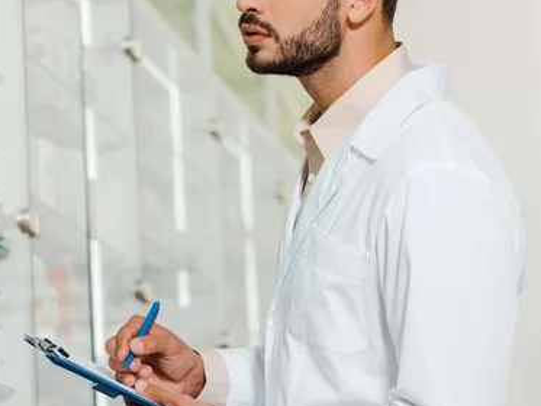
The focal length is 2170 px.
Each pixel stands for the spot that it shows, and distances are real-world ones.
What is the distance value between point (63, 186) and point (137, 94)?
2.38 ft

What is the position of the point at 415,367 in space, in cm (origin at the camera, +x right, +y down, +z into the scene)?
(15, 18, 231)

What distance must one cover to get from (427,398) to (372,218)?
0.25 meters

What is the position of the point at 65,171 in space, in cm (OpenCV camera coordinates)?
(-43, -7, 452)

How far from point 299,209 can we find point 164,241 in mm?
2630

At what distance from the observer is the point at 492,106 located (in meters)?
7.66

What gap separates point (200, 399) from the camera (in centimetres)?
281

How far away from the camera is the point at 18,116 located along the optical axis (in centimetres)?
416

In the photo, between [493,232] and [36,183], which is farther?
[36,183]

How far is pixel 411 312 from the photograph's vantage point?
233 centimetres

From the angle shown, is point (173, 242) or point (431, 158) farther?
point (173, 242)

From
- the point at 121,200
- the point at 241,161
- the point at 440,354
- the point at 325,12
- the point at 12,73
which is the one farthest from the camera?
the point at 241,161

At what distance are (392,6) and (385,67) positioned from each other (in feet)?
0.36

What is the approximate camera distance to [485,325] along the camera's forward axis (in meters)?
2.34

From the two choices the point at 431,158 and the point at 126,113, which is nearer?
the point at 431,158

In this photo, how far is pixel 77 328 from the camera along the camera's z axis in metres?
4.50

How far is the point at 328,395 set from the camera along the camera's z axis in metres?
2.46

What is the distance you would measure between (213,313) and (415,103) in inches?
127

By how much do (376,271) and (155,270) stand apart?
9.15ft

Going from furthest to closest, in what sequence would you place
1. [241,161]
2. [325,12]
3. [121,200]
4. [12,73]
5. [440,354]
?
[241,161], [121,200], [12,73], [325,12], [440,354]

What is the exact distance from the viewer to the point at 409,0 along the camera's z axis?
25.7 ft

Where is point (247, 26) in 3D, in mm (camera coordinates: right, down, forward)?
(-29, -223, 2748)

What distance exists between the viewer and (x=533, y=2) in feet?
25.3
